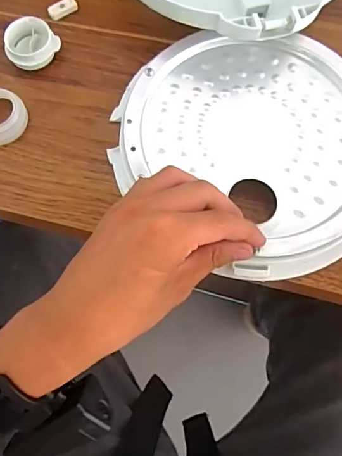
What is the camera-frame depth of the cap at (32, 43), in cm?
36.8
